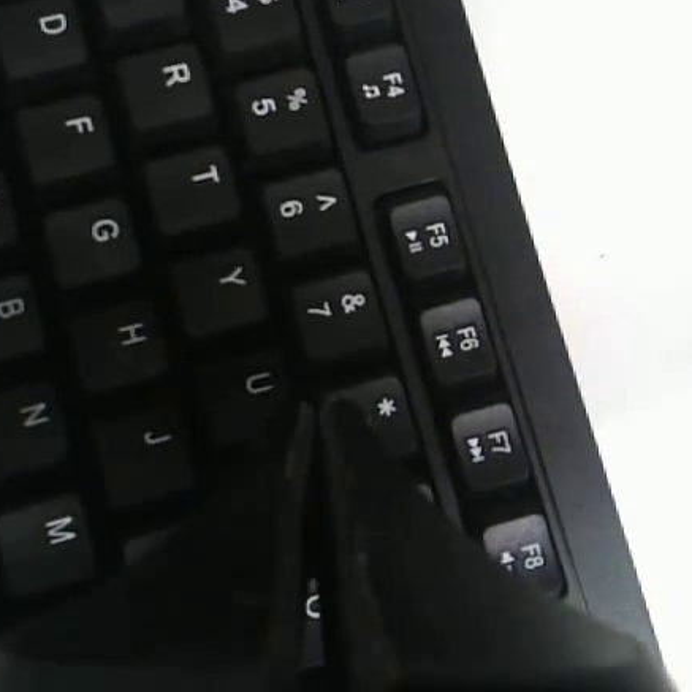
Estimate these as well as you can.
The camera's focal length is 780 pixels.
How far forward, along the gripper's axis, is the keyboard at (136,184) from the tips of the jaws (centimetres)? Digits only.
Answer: 3.4
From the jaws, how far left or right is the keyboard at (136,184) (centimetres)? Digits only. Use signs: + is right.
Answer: -3.1
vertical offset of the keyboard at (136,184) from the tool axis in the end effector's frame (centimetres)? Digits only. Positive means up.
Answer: 4.1
